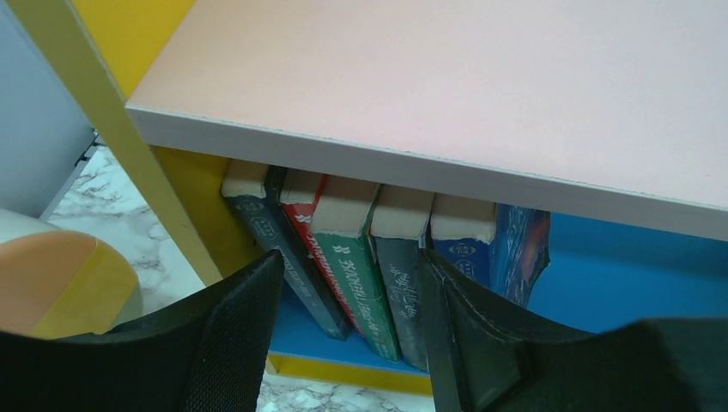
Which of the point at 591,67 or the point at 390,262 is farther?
the point at 390,262

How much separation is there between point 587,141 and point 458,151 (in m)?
0.033

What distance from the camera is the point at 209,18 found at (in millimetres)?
98

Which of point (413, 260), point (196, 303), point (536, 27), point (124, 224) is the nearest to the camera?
point (196, 303)

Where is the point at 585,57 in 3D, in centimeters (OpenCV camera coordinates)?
(6.2, -4.4, 10.5)

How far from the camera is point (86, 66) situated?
7.4 centimetres

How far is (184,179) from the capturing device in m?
0.115

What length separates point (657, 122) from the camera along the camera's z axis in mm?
95

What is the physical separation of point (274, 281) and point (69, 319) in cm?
26.9

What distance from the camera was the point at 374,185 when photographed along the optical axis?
16.5cm

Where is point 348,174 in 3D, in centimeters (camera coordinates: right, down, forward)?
(-0.4, -0.9, 9.1)

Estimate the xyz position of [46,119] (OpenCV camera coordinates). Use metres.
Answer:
(-0.449, -0.127, 0.515)

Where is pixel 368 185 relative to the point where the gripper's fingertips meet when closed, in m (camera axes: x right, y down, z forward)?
(0.008, -0.029, 0.016)

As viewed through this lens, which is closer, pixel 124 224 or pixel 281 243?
pixel 281 243

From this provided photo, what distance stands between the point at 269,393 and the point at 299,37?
1.363 ft

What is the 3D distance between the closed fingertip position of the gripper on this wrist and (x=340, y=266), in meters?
0.035

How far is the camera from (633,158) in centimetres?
8.8

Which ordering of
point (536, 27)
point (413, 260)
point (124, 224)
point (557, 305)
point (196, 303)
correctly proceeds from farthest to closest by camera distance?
point (124, 224)
point (557, 305)
point (413, 260)
point (536, 27)
point (196, 303)

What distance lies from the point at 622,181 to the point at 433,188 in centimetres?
4.3

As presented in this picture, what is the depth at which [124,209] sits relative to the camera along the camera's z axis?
51.3 cm

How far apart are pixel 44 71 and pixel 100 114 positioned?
0.583 m

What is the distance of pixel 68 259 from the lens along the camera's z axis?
10.99 inches

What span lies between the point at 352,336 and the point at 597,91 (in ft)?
0.896

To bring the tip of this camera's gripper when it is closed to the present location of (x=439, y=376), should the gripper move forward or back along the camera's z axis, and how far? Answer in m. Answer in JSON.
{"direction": "back", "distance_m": 0.043}

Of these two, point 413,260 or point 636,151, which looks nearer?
point 636,151

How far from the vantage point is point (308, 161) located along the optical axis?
89 mm

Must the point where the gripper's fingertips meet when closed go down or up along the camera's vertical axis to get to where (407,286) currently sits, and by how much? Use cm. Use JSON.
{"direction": "down", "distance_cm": 2.0}
